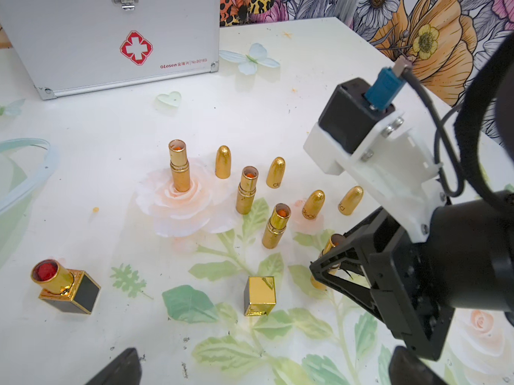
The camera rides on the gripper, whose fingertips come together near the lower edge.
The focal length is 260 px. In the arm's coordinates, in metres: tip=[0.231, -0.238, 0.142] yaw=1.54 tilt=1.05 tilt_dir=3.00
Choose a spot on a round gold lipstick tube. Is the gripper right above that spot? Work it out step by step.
Round gold lipstick tube: pixel (179, 155)
Where the gripper would land: (237, 380)
Gap right in the image ≈ -0.075 m
Gap up in the image ≈ 0.182 m
Image right, in the arm's axes = (cos(yaw), sin(yaw)) = (cos(1.54), sin(1.54)) = (0.031, 1.000)
Image up, in the arm's axes = (-sin(yaw), cos(yaw)) = (-1.000, 0.031)
Move = gap right * image right + gap up * image up = -0.075 * (0.031, 1.000) + 0.182 * (-1.000, 0.031) = (-0.184, -0.069) m
Goal = tip + move = (0.231, -0.238) + (-0.184, -0.069) = (0.047, -0.307) m
Distance to move = sqrt((-0.184)^2 + (-0.069)^2) = 0.197 m
Lined up (within 0.02 m)? 0.197 >= 0.02, so no
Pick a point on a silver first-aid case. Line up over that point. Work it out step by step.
Silver first-aid case: pixel (85, 44)
Where the gripper would land: (237, 380)
Gap right in the image ≈ -0.212 m
Gap up in the image ≈ 0.332 m
Image right, in the arm's axes = (cos(yaw), sin(yaw)) = (cos(1.54), sin(1.54)) = (0.031, 1.000)
Image up, in the arm's axes = (-sin(yaw), cos(yaw)) = (-1.000, 0.031)
Move = gap right * image right + gap up * image up = -0.212 * (0.031, 1.000) + 0.332 * (-1.000, 0.031) = (-0.339, -0.202) m
Goal = tip + move = (0.231, -0.238) + (-0.339, -0.202) = (-0.108, -0.440) m
Distance to move = sqrt((-0.339)^2 + (-0.202)^2) = 0.395 m
Lined up already (within 0.02 m)? 0.395 >= 0.02, so no
